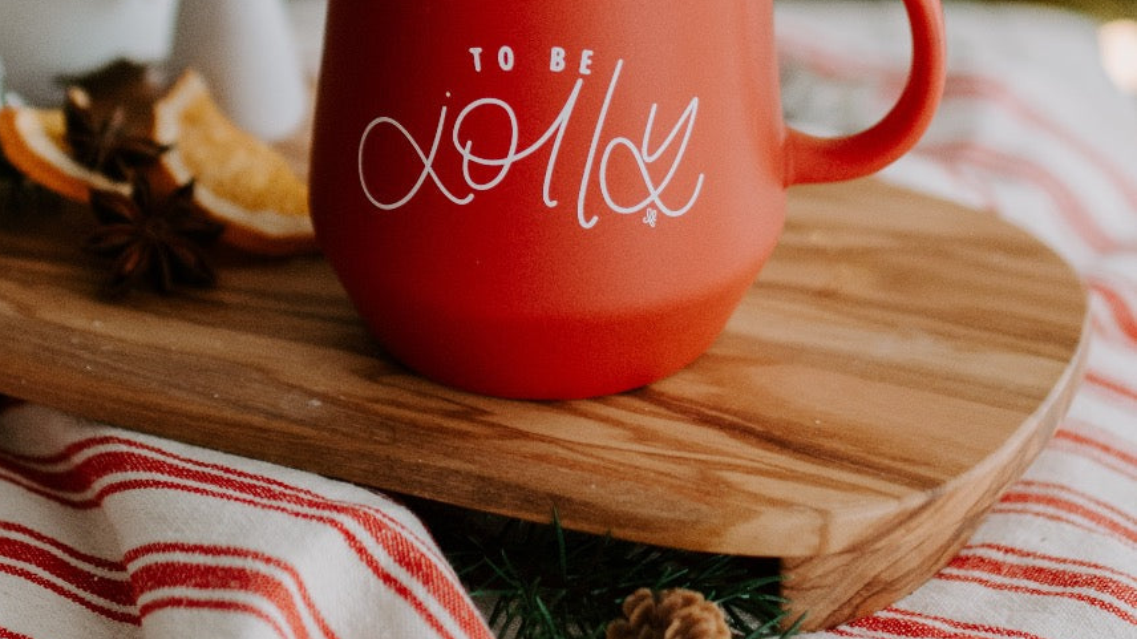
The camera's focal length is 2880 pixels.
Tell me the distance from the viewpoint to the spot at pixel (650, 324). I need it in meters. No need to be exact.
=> 0.56 m
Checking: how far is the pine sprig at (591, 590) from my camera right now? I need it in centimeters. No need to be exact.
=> 55 cm
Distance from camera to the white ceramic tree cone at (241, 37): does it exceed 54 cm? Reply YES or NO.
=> YES
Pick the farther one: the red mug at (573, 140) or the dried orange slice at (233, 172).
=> The dried orange slice
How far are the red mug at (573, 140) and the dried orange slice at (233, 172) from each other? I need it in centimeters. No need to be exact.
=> 13 cm
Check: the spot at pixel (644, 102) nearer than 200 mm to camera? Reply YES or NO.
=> NO
